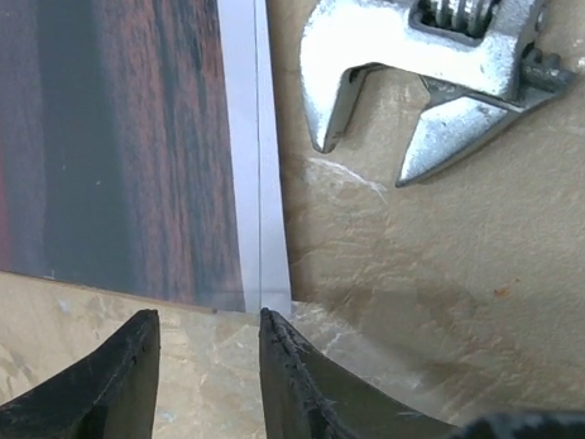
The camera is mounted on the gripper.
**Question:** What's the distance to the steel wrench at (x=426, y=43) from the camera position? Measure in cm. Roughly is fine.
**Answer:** 12 centimetres

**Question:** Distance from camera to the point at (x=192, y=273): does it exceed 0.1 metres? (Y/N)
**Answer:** Y

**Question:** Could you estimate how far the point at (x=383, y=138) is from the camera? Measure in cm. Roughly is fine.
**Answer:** 14 centimetres

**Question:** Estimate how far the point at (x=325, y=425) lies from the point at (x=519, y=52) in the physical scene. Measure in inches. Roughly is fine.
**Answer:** 3 inches

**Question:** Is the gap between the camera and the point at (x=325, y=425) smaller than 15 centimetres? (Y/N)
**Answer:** Y

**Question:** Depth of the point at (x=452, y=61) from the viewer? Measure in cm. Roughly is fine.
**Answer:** 12 centimetres

